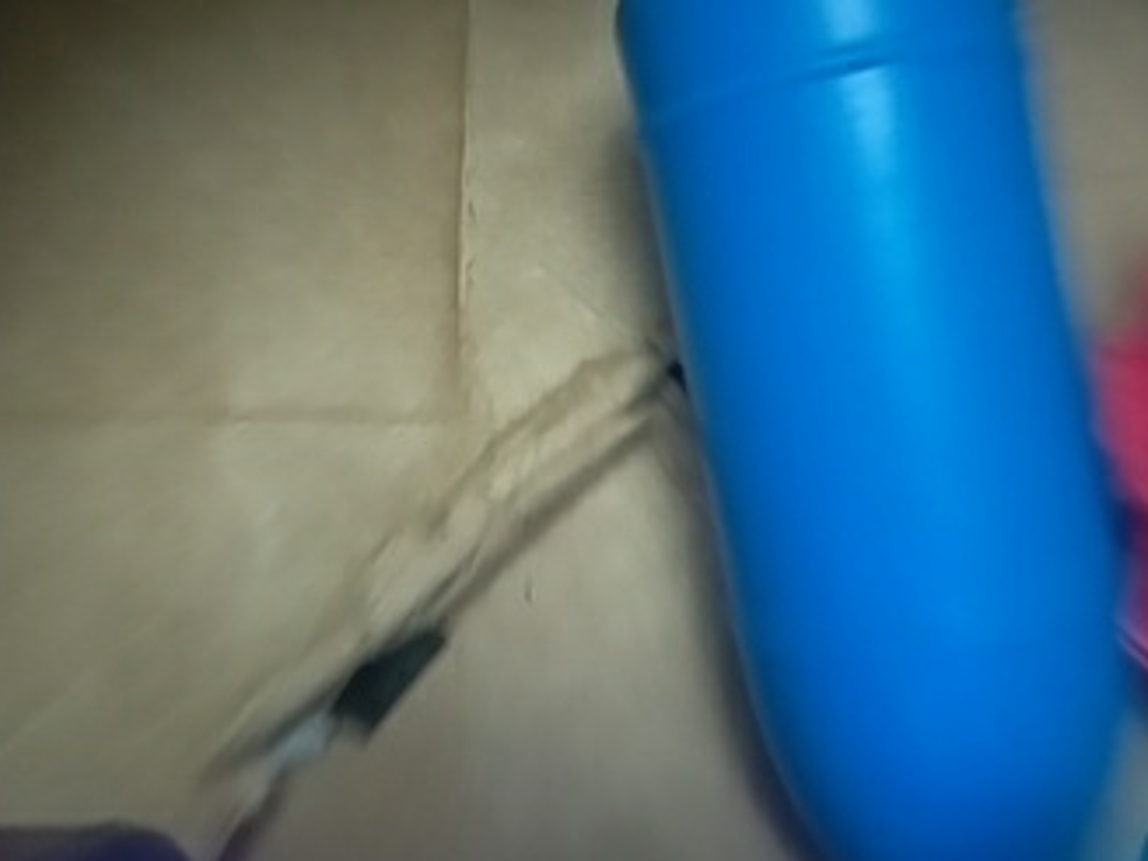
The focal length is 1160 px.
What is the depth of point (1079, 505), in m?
0.10
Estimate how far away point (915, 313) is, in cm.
9.3
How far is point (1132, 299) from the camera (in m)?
0.12
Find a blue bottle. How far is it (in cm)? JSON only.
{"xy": [824, 40], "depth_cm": 9.3}
